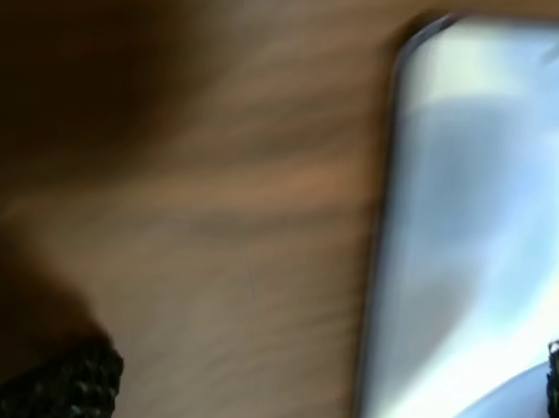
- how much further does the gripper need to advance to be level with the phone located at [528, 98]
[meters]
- 0.041 m
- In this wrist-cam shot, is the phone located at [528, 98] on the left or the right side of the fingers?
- Right
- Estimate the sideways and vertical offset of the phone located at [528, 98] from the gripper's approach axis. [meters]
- 0.048 m right, 0.045 m up
